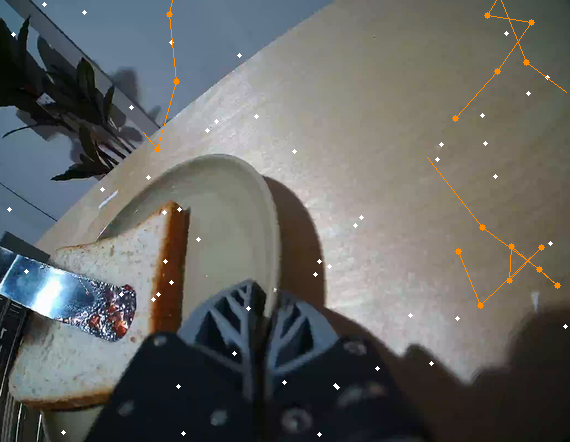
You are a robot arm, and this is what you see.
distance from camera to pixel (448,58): 14.7cm
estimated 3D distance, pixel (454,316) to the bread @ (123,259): 16.5cm
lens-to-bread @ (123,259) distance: 14.9cm
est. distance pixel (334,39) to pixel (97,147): 147.8cm
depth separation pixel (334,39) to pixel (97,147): 102.7cm
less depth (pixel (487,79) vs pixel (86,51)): pixel (487,79)
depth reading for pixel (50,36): 99.1cm
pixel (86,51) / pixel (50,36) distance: 22.2cm
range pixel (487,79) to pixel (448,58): 3.4cm
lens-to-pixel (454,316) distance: 8.4cm
